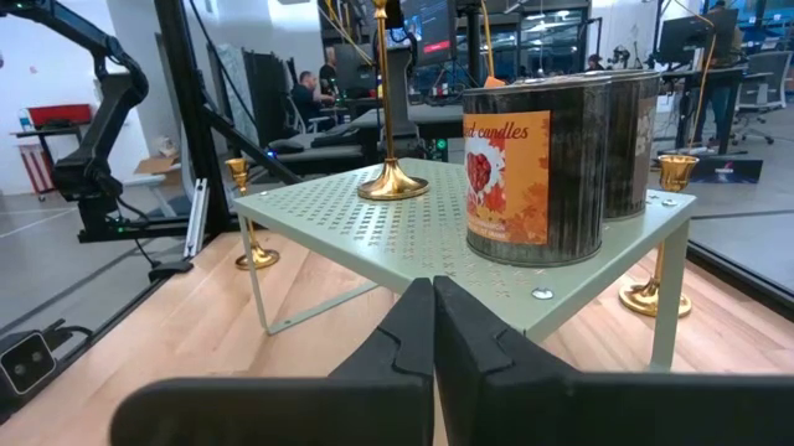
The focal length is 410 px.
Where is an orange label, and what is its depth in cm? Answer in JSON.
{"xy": [505, 136], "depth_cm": 19.2}
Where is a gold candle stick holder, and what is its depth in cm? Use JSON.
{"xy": [638, 295], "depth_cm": 43.8}
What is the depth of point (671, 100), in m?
3.85
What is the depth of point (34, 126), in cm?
354.4
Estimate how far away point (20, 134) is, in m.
3.47
